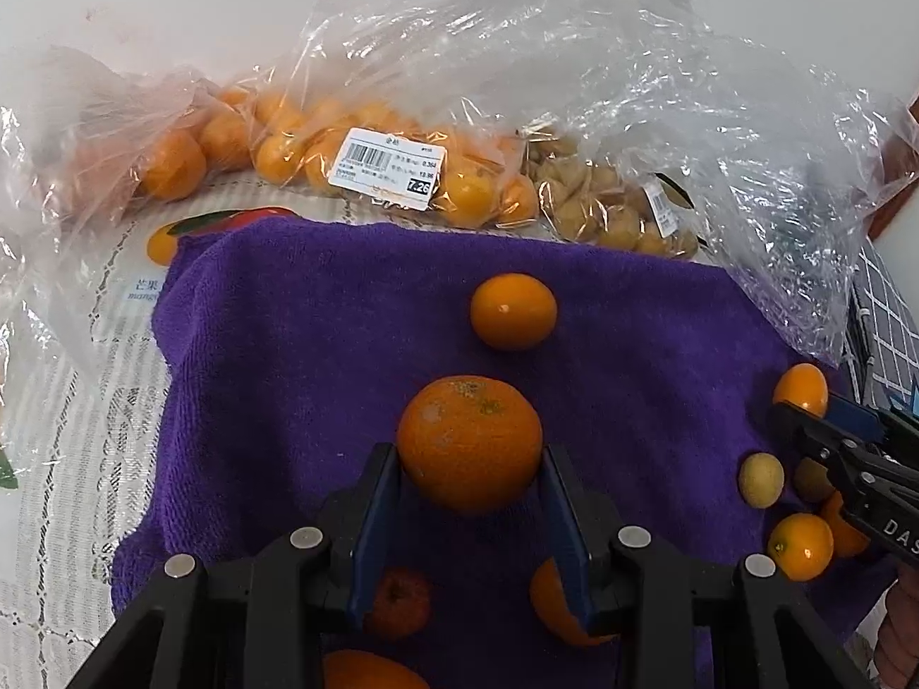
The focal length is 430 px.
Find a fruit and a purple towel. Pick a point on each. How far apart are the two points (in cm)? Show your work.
Fruit: pixel (469, 436), depth ≈ 10.5 cm
Purple towel: pixel (297, 334), depth ≈ 14.9 cm
Difference in the image plane ≈ 6.8 cm
Depth difference = 14.9 - 10.5 = 4.4 cm
Total distance = √(difference in the image plane² + depth difference²) = √(6.8² + 4.4²) = 8.1 cm
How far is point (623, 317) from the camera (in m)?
0.211
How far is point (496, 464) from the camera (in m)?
0.104
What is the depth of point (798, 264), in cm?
22.7
